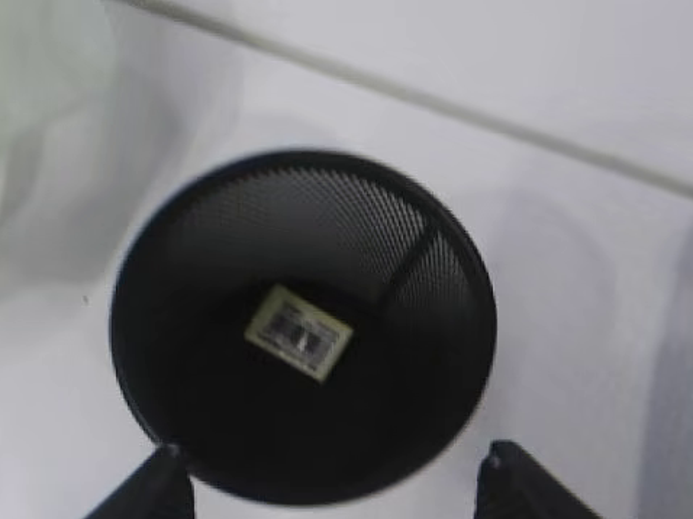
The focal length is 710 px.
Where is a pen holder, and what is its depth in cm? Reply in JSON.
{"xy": [305, 326], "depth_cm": 24.4}
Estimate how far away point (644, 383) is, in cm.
26.1
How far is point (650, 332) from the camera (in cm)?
26.7
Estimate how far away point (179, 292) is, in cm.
19.1
